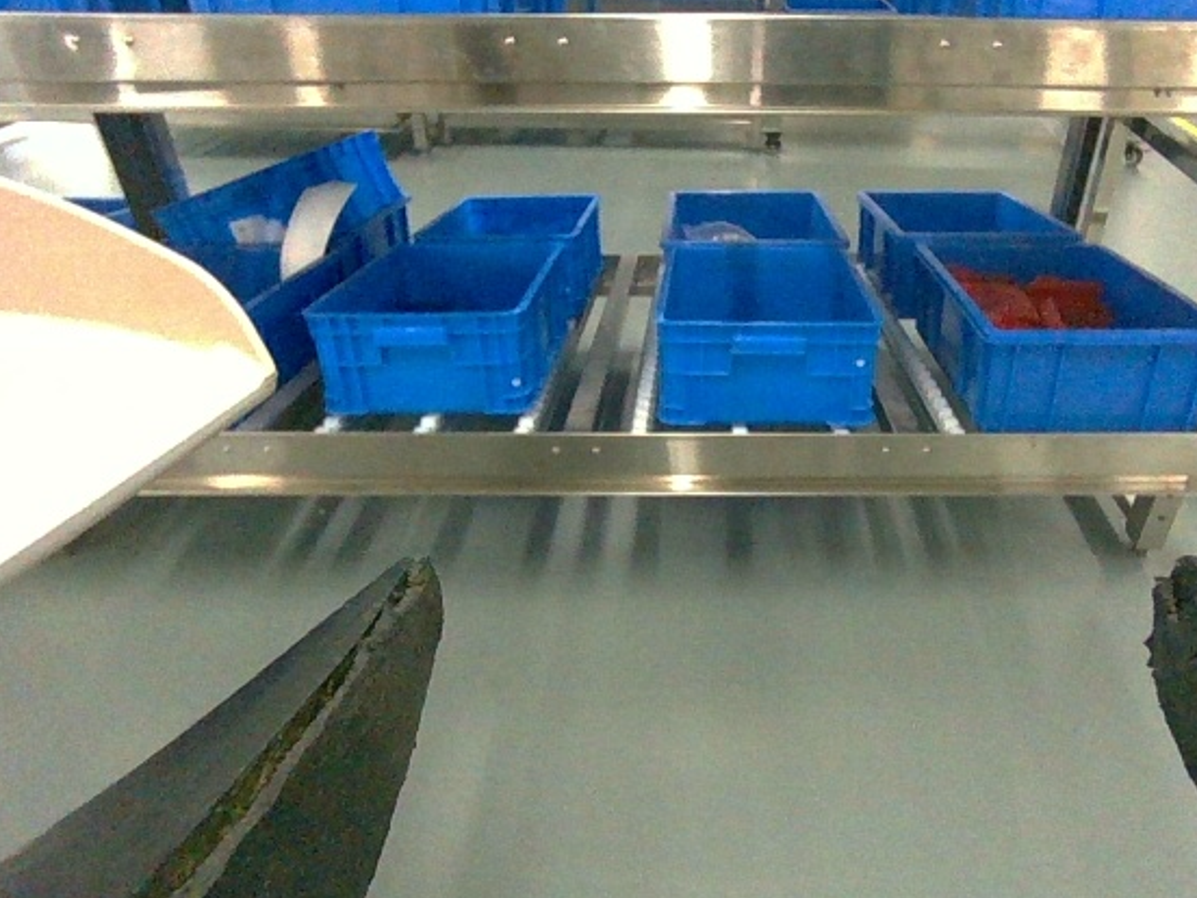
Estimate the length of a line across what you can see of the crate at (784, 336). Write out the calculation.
True span: about 30.4 cm
Endpoints: (658, 336), (879, 336)
Apparent span = 879 - 658 = 221 px
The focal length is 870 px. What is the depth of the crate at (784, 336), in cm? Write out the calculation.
Distance = focal length * true span / apparent span = 870 * 30.4 / 221 = 119.7 cm
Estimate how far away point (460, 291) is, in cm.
160.4
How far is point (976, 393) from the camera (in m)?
1.240
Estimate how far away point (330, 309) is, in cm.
130.0
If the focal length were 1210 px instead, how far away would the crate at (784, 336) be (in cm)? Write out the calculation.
Distance = focal length * true span / apparent span = 1210 * 30.4 / 221 = 166.4 cm
